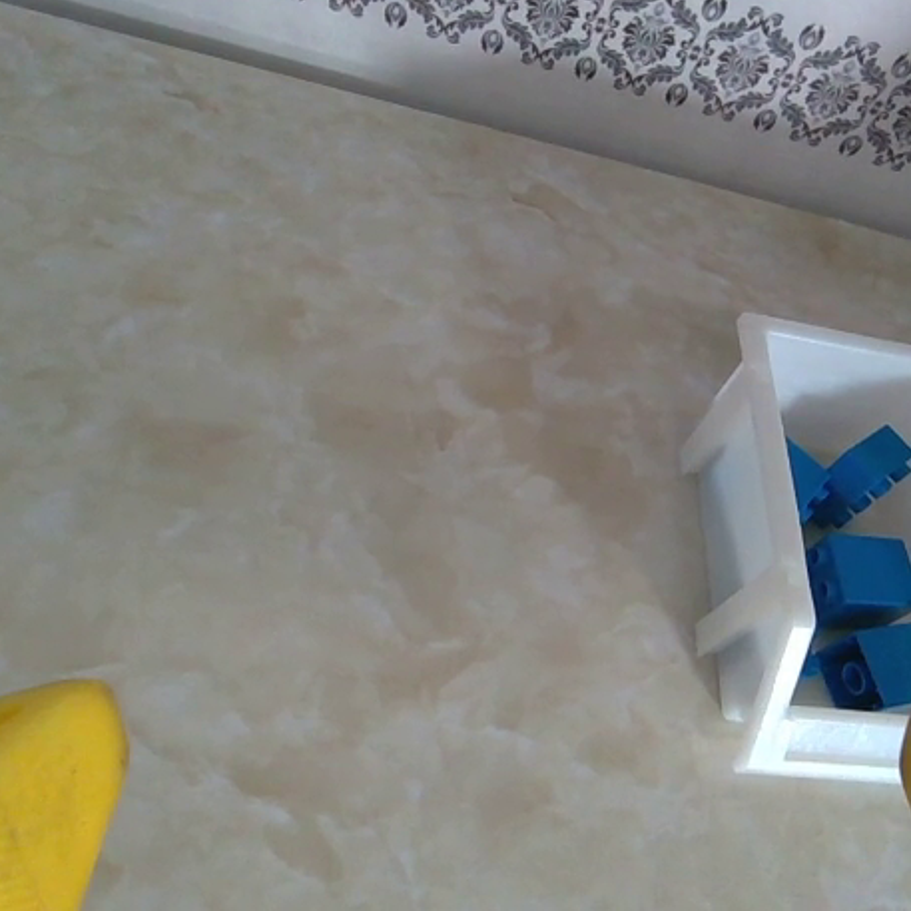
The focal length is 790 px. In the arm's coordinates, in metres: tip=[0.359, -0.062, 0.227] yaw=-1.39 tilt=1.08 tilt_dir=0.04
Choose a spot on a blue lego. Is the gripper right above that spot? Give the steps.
Blue lego: pixel (864, 583)
Going straight down, the gripper lands at: (347, 886)
Gap right in the picture ≈ 0.201 m
Gap up in the picture ≈ 0.116 m
Picture right, in the arm's axes = (cos(yaw), sin(yaw)) = (cos(-1.39), sin(-1.39)) = (0.180, -0.984)
Picture up, in the arm's axes = (-sin(yaw), cos(yaw)) = (0.984, 0.180)
Move = gap right × picture right + gap up × picture up = 0.201 × (0.180, -0.984) + 0.116 × (0.984, 0.180) = (0.150, -0.177) m
Goal = tip + move = (0.359, -0.062) + (0.150, -0.177) = (0.509, -0.239) m
Distance to move = √(0.150² + (-0.177)²) = 0.232 m
Lined up (within 0.02 m)? 0.232 ≥ 0.02, so no
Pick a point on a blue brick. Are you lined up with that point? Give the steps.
Blue brick: pixel (864, 473)
Going straight down, the gripper lands at: (347, 886)
Gap right in the picture ≈ 0.205 m
Gap up in the picture ≈ 0.163 m
Picture right, in the arm's axes = (cos(yaw), sin(yaw)) = (cos(-1.39), sin(-1.39)) = (0.180, -0.984)
Picture up, in the arm's axes = (-sin(yaw), cos(yaw)) = (0.984, 0.180)
Move = gap right × picture right + gap up × picture up = 0.205 × (0.180, -0.984) + 0.163 × (0.984, 0.180) = (0.197, -0.172) m
Goal = tip + move = (0.359, -0.062) + (0.197, -0.172) = (0.556, -0.234) m
Distance to move = √(0.197² + (-0.172)²) = 0.262 m
Lined up (within 0.02 m)? 0.262 ≥ 0.02, so no
